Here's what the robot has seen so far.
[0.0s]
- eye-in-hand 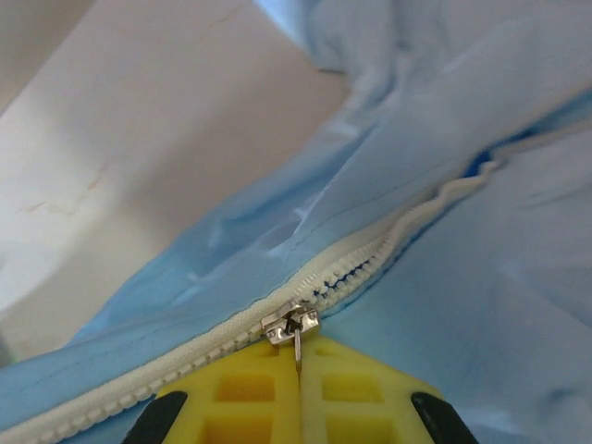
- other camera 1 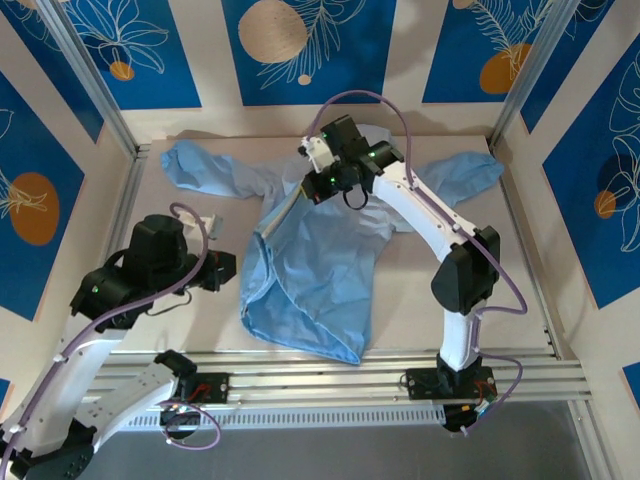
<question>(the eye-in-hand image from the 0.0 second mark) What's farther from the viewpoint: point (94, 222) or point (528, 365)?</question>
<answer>Point (94, 222) is further away.</answer>
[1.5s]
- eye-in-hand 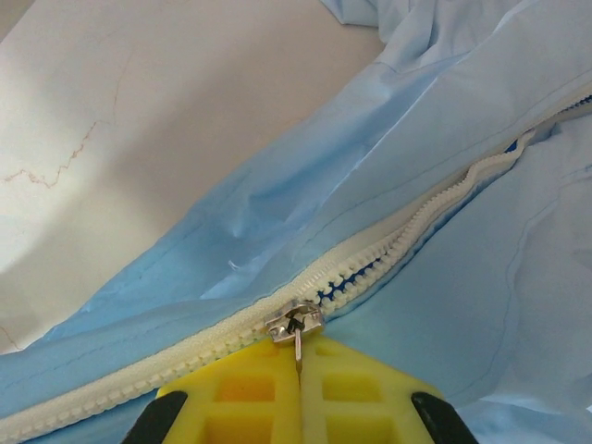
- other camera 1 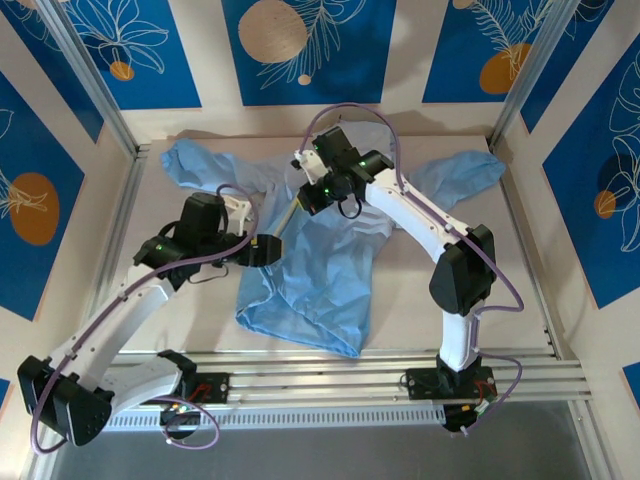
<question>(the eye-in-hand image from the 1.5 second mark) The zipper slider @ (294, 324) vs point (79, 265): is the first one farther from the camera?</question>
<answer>No.</answer>
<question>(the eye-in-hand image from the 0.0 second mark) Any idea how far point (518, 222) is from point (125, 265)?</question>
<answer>Around 35.8 centimeters.</answer>
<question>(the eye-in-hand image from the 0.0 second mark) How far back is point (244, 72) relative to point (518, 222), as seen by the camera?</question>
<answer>Around 14.6 centimeters deeper.</answer>
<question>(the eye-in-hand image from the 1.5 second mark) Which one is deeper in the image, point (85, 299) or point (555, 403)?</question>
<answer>Point (85, 299).</answer>
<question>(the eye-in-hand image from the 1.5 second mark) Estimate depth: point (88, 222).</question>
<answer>Depth: 36.0 centimeters.</answer>
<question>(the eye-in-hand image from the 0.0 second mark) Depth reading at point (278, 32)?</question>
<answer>Estimated at 38.3 centimeters.</answer>
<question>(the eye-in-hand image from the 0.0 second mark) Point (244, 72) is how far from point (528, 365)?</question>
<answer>Roughly 35.6 centimeters.</answer>
